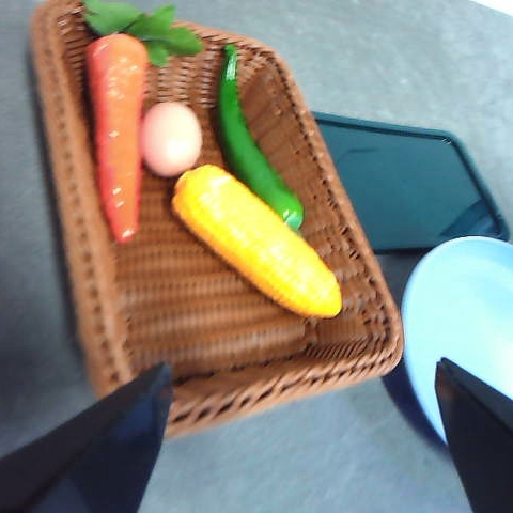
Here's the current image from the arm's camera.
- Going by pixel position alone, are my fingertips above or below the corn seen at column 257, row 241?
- The fingertips appear below the corn seen at column 257, row 241 in the picture.
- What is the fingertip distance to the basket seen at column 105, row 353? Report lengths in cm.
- 14.3 centimeters, roughly.
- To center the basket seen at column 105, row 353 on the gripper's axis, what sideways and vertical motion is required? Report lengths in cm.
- It's 9.5 centimeters to the left and 5.1 centimeters down.
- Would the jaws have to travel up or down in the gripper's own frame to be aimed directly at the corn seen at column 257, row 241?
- In the gripper's own frame, the vertical direction toward the corn seen at column 257, row 241 is down.
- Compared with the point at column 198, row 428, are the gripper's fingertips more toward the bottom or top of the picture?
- The gripper's fingertips are closer to the top edge than the point at column 198, row 428.
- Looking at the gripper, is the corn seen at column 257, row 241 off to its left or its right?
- Going by the photo, left.
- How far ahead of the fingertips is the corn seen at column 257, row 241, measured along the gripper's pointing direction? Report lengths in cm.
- Looks like 19.5 centimeters.
